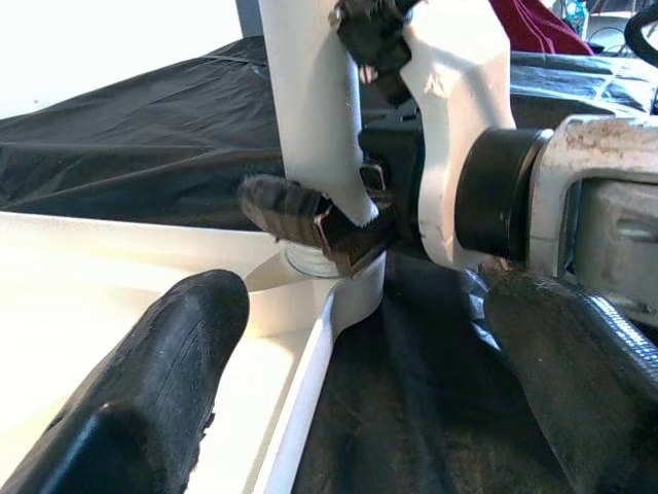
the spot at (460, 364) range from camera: 7.2 in
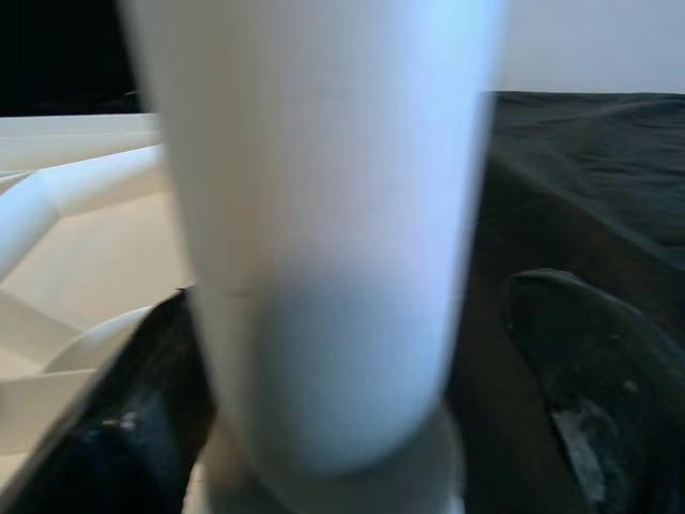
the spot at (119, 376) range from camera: 2.5 in
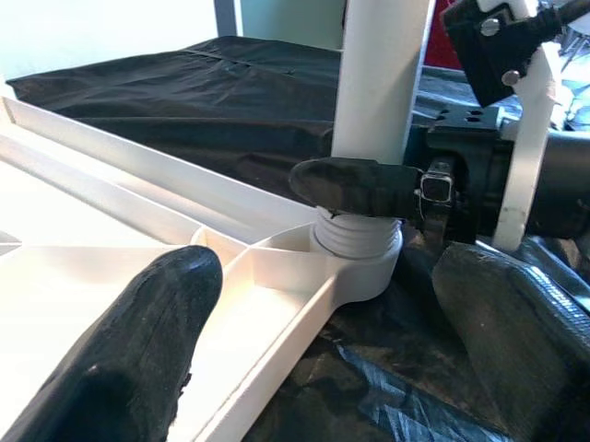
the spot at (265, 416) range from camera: 6.1 in
